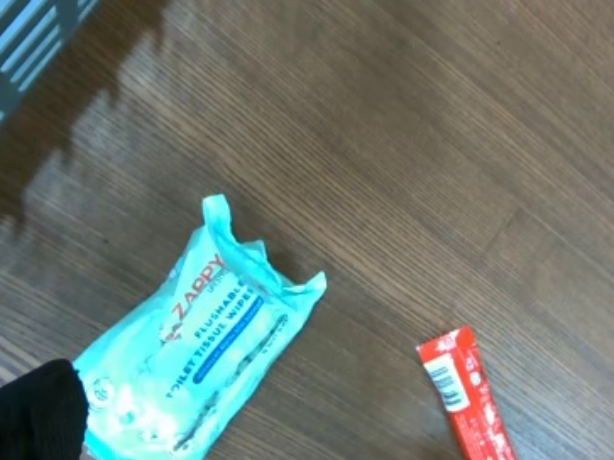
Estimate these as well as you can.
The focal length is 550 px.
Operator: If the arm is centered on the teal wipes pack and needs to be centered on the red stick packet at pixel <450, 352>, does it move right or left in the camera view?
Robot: Right.
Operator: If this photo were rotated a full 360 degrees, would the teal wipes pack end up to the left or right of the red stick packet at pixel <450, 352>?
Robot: Left.
